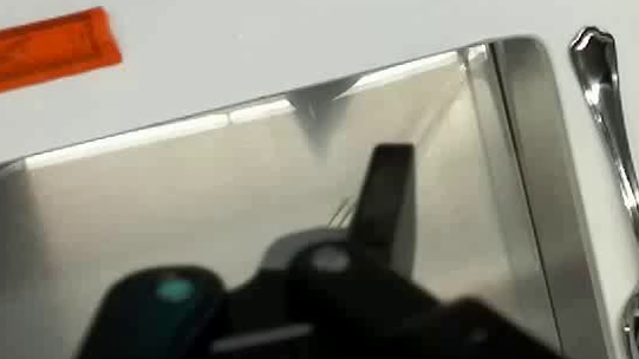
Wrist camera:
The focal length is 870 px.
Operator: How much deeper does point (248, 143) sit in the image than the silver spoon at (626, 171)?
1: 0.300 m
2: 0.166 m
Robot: 2: 0.166 m
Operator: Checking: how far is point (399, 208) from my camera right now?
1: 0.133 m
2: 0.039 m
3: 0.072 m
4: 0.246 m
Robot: 1: 0.133 m
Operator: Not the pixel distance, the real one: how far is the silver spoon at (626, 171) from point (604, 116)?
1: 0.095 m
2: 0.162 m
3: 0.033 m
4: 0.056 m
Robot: 3: 0.033 m
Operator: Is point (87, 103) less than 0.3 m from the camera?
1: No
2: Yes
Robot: 1: No
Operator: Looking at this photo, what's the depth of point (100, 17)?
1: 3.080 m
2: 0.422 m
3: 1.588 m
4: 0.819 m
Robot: 2: 0.422 m
